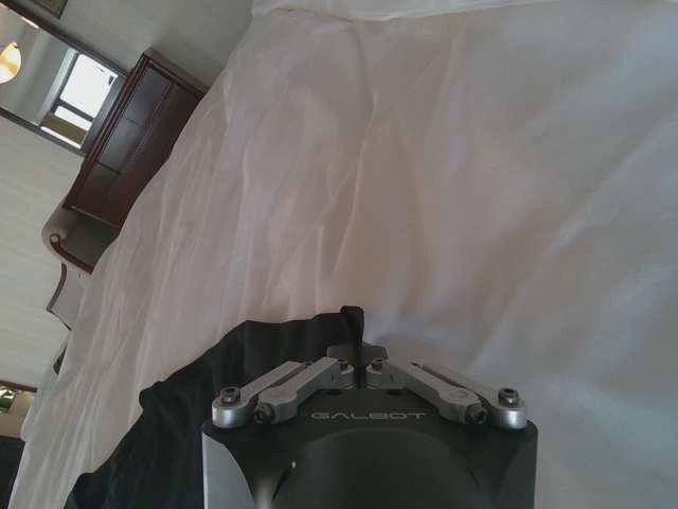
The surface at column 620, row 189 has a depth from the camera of 6.1 in.
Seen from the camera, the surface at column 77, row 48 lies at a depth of 106.2 in.
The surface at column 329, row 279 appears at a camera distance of 10.5 in.
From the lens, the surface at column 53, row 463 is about 27.1 in away.
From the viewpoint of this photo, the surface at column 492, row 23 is 10.0 in away.
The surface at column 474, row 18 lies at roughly 10.7 in from the camera.
